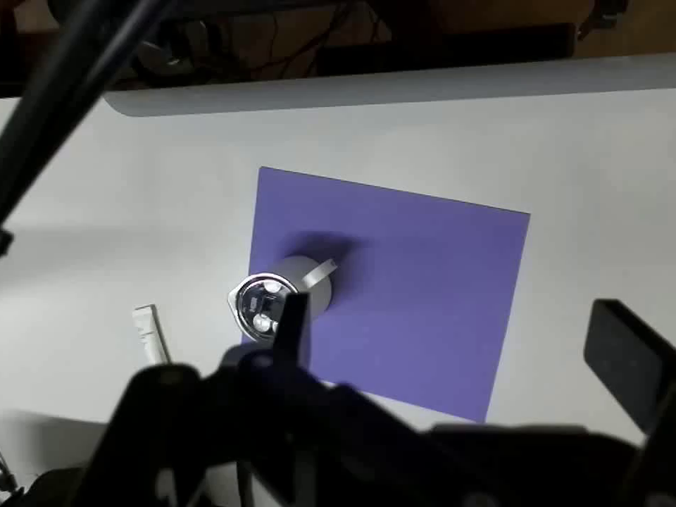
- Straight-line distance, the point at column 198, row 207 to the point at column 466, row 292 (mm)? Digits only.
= 356
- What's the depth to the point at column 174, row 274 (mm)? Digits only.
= 708
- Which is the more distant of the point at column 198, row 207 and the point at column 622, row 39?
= point at column 622, row 39
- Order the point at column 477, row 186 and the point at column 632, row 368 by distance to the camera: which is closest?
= point at column 632, row 368
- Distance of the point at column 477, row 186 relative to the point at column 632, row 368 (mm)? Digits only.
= 459
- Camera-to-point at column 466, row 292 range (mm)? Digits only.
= 597
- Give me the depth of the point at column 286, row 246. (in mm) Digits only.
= 651
